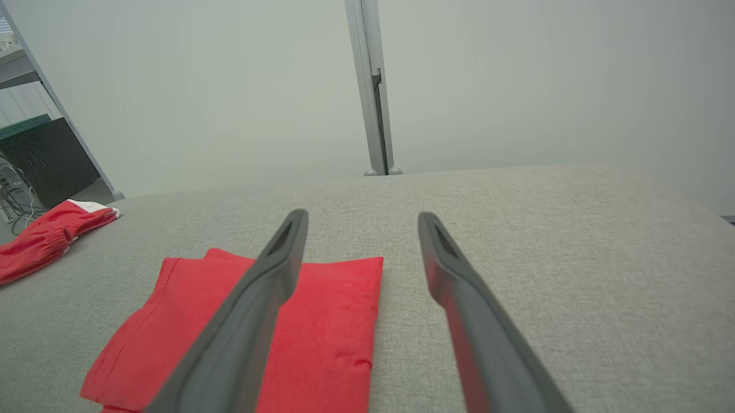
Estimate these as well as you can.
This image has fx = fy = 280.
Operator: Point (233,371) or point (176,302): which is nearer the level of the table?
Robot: point (176,302)
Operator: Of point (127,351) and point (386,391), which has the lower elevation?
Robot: point (386,391)
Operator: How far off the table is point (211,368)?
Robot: ~15.7 centimetres
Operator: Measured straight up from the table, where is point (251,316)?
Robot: ~15.5 centimetres
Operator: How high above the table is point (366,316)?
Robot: ~2.7 centimetres
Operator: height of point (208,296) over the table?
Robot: ~3.8 centimetres
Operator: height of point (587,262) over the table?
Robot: ~0.0 centimetres
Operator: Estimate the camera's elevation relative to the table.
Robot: ~20.7 centimetres
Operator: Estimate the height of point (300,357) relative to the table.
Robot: ~2.3 centimetres
